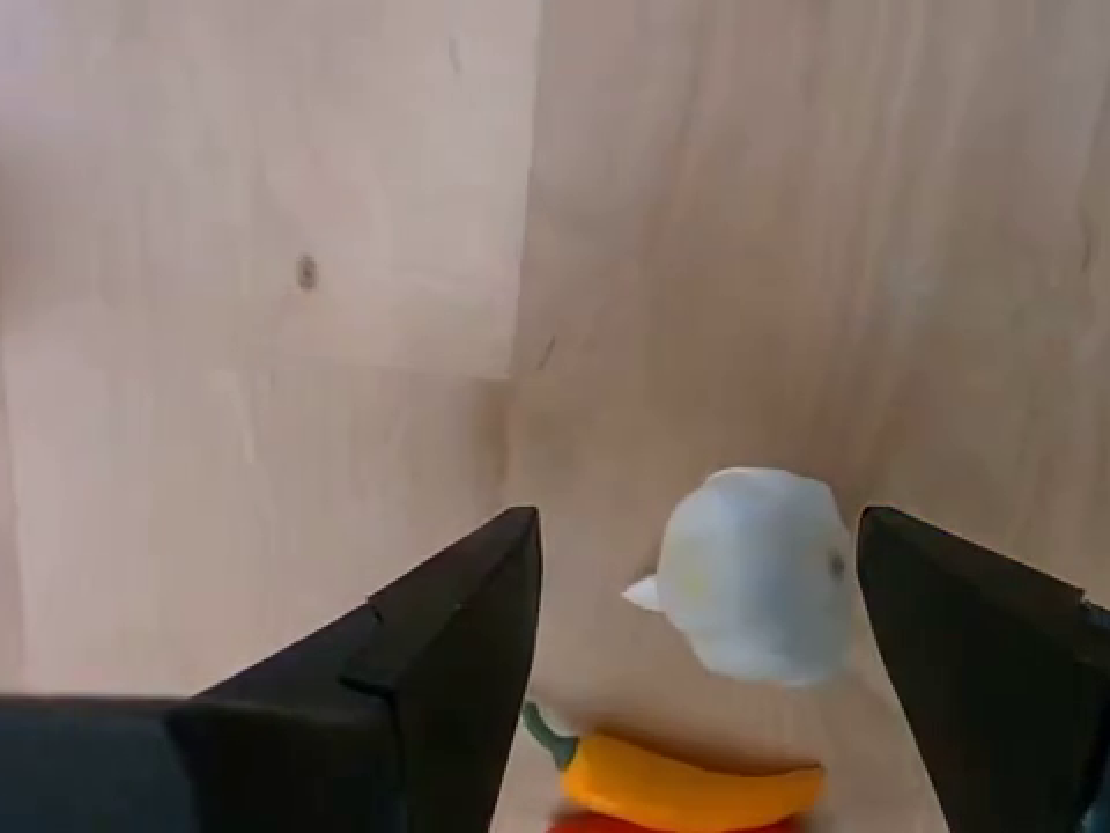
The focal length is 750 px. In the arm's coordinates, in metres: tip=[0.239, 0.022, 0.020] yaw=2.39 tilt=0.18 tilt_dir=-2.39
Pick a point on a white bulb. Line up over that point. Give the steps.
White bulb: at (757, 575)
Spot straight below the gripper: (704, 554)
Error right in the picture ≈ 0.008 m
Error up in the picture ≈ -0.002 m
Picture right, in the arm's axes = (cos(yaw), sin(yaw)) = (cos(2.39), sin(2.39)) = (-0.731, 0.683)
Picture up, in the arm's axes = (-sin(yaw), cos(yaw)) = (-0.683, -0.731)
Move = error right · picture right + error up · picture up = 0.008 · (-0.731, 0.683) + (-0.002) · (-0.683, -0.731) = (-0.004, 0.007) m
Target = tip + move = (0.239, 0.022) + (-0.004, 0.007) = (0.235, 0.029) m
Length of the move = √((-0.004)² + 0.007²) = 0.008 m
Lined up to begin with (within 0.02 m)? 0.008 < 0.02, so yes
